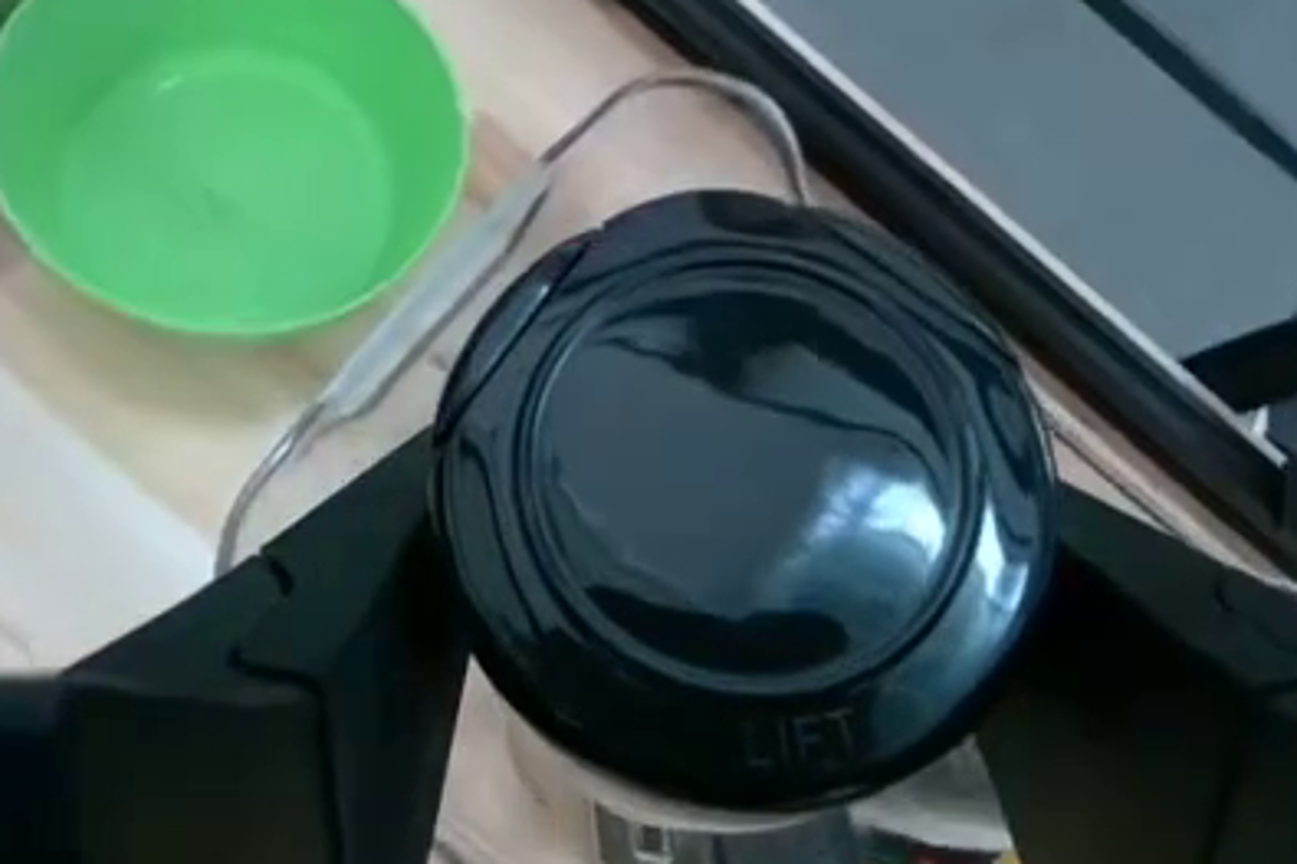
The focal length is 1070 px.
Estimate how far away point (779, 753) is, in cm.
6.8
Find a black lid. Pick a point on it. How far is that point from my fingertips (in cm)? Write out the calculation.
Where the fingertips would meet: at (711, 469), depth ~ 10.9 cm
Black lid: at (743, 481), depth ~ 7.5 cm
Forward = object depth - fingertip depth = 7.5 - 10.9 = -3.4 cm
Right of the fingertips ~ -0.1 cm
Down from the fingertips ~ -0.5 cm
Distance = sqrt(forward**2 + right**2 + down**2) = sqrt((-3.4)**2 + (-0.1)**2 + (-0.5)**2) = 3.4 cm
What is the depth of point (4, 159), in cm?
25.9
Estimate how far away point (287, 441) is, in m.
0.294
